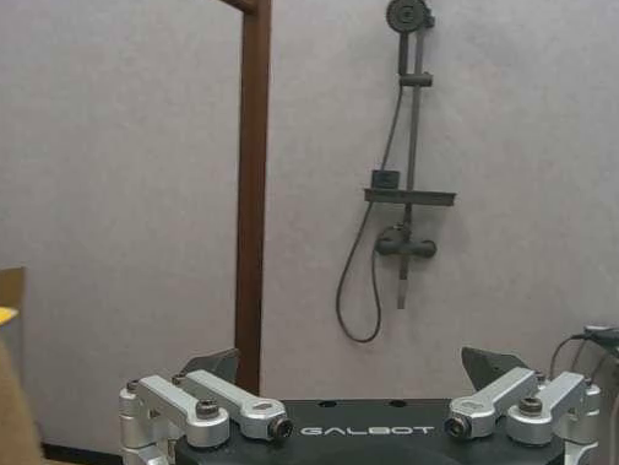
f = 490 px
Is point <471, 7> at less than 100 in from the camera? Yes.
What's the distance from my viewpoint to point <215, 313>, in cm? 175.8
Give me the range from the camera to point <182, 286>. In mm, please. 1781
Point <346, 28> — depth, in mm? 1602
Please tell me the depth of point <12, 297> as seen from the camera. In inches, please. 75.5
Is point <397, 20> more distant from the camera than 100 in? No.
